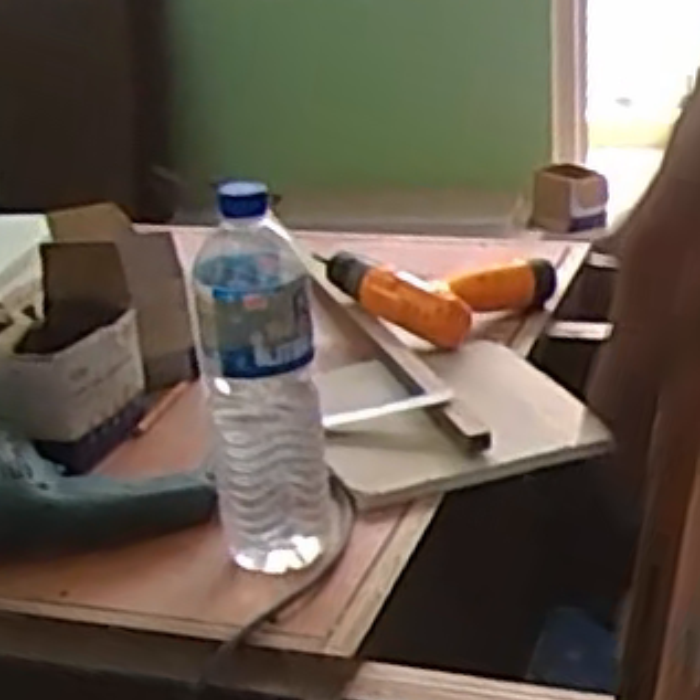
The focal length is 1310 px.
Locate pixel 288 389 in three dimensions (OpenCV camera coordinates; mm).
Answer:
(-40, 26, 861)

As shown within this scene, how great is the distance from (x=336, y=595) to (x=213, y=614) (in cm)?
8.5

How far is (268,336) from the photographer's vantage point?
84.0 cm

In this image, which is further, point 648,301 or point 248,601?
point 248,601

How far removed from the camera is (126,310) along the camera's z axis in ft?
3.65

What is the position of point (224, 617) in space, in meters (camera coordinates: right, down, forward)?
(-0.081, 0.172, 0.847)

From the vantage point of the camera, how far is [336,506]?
95.0cm

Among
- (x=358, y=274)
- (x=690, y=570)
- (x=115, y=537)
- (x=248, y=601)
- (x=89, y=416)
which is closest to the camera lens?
(x=690, y=570)

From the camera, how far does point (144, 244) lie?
1.17 m

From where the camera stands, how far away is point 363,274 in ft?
4.28

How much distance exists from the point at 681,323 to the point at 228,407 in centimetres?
56.9

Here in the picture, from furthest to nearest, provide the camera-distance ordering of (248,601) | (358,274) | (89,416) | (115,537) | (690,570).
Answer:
(358,274)
(89,416)
(115,537)
(248,601)
(690,570)

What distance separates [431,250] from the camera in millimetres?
1534

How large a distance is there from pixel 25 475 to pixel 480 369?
422 mm

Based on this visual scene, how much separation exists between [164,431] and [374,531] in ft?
0.92

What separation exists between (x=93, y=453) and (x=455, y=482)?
0.997 feet

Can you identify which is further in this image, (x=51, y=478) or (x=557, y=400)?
(x=557, y=400)

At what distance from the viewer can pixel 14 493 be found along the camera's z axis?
0.95 m

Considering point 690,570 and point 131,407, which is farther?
point 131,407

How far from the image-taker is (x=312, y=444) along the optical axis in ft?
2.90

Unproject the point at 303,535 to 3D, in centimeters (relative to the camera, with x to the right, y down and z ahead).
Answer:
(-3.2, 12.8, 90.4)

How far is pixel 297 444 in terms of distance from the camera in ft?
2.84

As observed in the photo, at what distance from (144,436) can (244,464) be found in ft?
1.02
